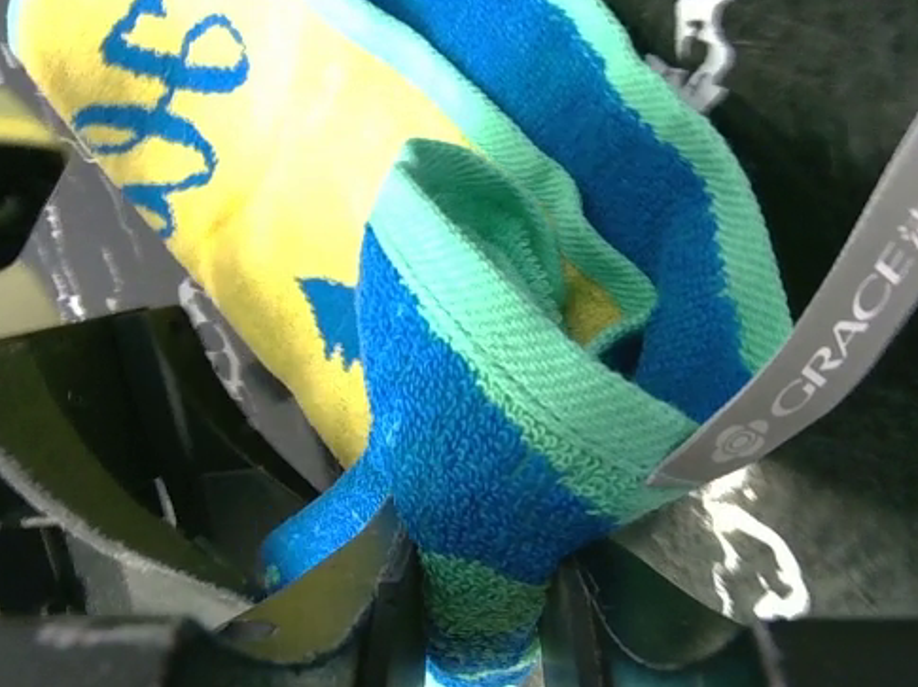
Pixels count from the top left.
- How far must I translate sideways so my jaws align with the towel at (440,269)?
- 0.005 meters left.
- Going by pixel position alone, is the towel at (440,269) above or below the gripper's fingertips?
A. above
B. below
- A. above
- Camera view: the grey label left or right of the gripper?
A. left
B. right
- B. right
